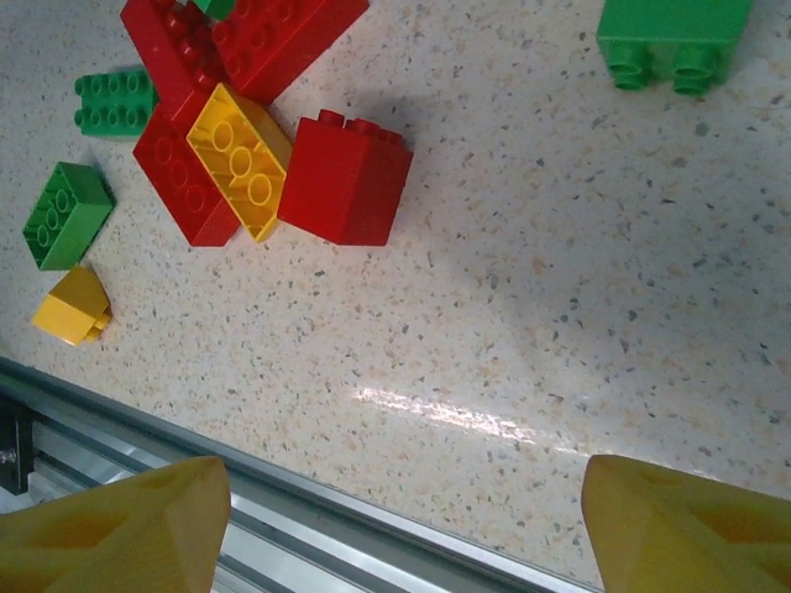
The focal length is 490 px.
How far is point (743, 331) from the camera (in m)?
0.14
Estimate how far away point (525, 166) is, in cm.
16.5
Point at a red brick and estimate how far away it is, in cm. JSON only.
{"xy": [346, 180], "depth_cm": 16.5}
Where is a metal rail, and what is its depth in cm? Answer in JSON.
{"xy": [246, 494], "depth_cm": 25.0}
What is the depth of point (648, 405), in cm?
15.3
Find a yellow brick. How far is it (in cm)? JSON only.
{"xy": [241, 161], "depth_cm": 20.6}
